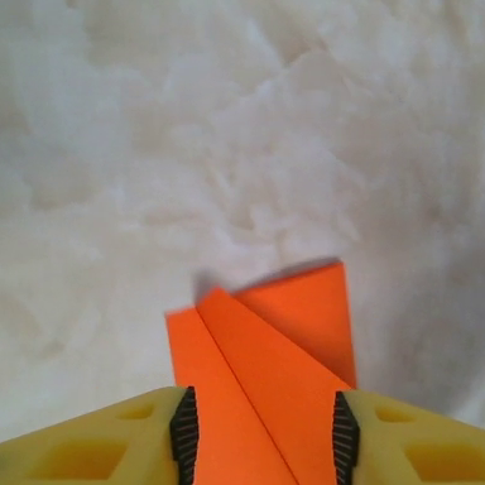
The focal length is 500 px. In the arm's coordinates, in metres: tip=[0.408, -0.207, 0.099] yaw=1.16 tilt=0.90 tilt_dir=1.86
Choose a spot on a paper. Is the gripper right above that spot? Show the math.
Paper: pixel (278, 360)
Where the gripper would land: (78, 355)
Offset right in the image: about 0.070 m
Offset up in the image: about -0.008 m
Image right, in the arm's axes = (cos(yaw), sin(yaw)) = (cos(1.16), sin(1.16)) = (0.399, 0.917)
Image up, in the arm's axes = (-sin(yaw), cos(yaw)) = (-0.917, 0.399)
Move = offset right * image right + offset up * image up = 0.070 * (0.399, 0.917) + (-0.008) * (-0.917, 0.399) = (0.035, 0.061) m
Target = tip + move = (0.408, -0.207) + (0.035, 0.061) = (0.443, -0.146) m
Distance to move = sqrt(0.035^2 + 0.061^2) = 0.070 m
Lined up (within 0.02 m)? 0.070 >= 0.02, so no
